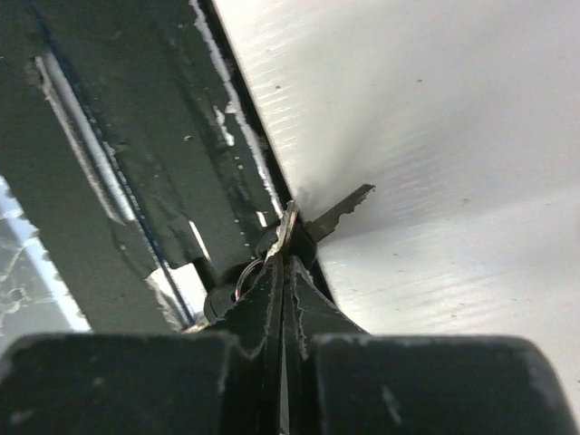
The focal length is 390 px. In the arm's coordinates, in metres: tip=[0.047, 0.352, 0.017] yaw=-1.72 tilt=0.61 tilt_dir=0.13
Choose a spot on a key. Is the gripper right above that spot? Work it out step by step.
Key: pixel (340, 210)
Going straight down, the gripper lands at: (288, 253)
Error right in the image ≈ 0.020 m
Error up in the image ≈ 0.019 m
Image right, in the arm's axes = (cos(yaw), sin(yaw)) = (cos(-1.72), sin(-1.72)) = (-0.149, -0.989)
Image up, in the arm's axes = (-sin(yaw), cos(yaw)) = (0.989, -0.149)
Move = error right × image right + error up × image up = 0.020 × (-0.149, -0.989) + 0.019 × (0.989, -0.149) = (0.016, -0.023) m
New position = tip + move = (0.047, 0.352) + (0.016, -0.023) = (0.063, 0.329) m
Distance to move = √(0.016² + (-0.023)²) = 0.028 m
Lined up (within 0.02 m)? 0.028 ≥ 0.02, so no
